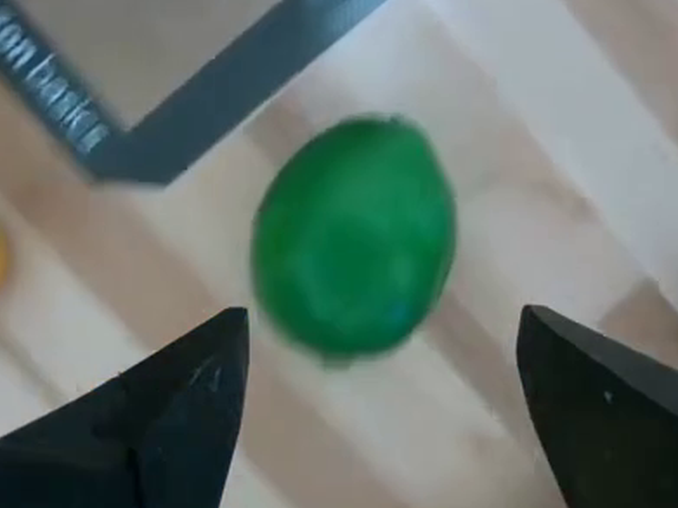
Between the spot at pixel x=436, y=494 and the green lime at x=354, y=236, how far is it?

13.7 centimeters.

Need to know the nearer one: the spot at pixel x=451, y=73 or the green lime at x=354, y=236.

The green lime at x=354, y=236.

If I'm looking through this camera, how far away is the spot at pixel x=425, y=104?

23.0 centimeters.

Say which is nearer to the lens: the spot at pixel x=352, y=196 or the spot at pixel x=392, y=364.

The spot at pixel x=352, y=196.

